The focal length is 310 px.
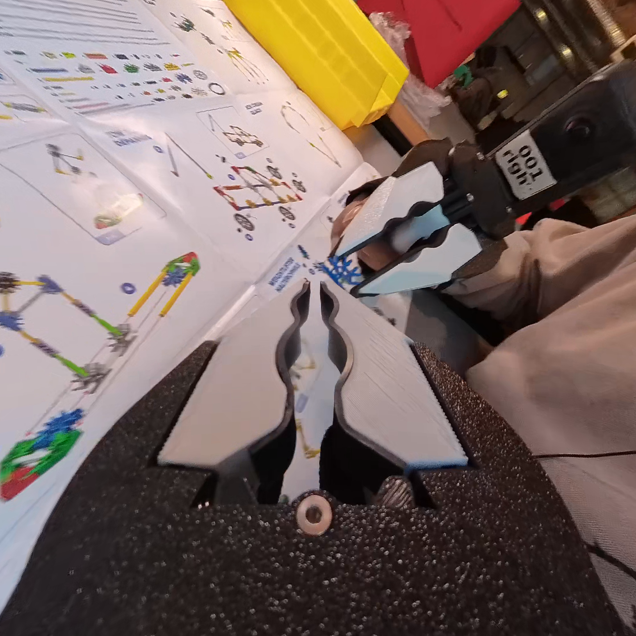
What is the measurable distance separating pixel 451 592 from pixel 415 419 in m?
0.033

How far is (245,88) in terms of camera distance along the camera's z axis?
361 millimetres

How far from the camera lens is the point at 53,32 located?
222 mm

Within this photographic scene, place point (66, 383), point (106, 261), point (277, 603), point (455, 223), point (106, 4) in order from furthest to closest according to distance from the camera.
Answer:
point (106, 4), point (455, 223), point (106, 261), point (66, 383), point (277, 603)

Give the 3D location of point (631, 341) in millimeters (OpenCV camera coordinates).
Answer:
(237, 18, 237)

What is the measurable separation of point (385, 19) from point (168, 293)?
684 millimetres

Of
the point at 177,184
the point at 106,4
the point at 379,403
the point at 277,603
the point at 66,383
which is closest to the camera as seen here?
the point at 277,603

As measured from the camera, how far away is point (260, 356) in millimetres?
91

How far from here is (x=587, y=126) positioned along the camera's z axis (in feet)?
0.561

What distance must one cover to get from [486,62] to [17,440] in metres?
5.803

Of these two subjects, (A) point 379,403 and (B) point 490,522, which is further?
(A) point 379,403

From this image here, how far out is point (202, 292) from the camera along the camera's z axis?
0.198m

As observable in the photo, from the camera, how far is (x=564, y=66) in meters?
4.449

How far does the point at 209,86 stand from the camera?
314mm

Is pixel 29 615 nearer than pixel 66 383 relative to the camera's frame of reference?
Yes

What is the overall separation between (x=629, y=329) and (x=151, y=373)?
0.338 metres

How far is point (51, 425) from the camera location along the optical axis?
12.5cm

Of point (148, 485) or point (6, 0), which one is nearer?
point (148, 485)

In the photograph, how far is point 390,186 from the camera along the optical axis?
18.1 cm

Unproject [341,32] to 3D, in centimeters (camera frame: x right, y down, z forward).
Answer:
(3.0, -37.7, 41.2)

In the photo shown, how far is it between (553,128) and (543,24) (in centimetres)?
654.3

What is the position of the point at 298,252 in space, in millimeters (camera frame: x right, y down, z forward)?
(-18, -59, 282)

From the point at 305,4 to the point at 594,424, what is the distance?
561mm
